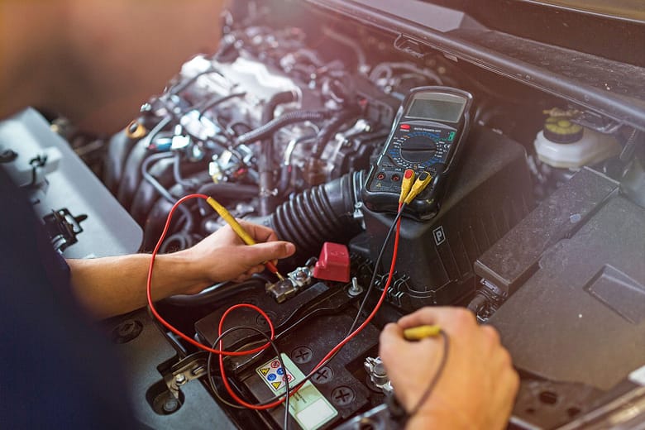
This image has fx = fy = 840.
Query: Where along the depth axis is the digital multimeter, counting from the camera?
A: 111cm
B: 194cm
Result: A
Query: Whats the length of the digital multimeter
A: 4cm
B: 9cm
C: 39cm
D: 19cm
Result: D
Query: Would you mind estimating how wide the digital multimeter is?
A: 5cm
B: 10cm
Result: B
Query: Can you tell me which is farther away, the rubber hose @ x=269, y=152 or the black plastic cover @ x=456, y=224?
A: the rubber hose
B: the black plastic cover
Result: A
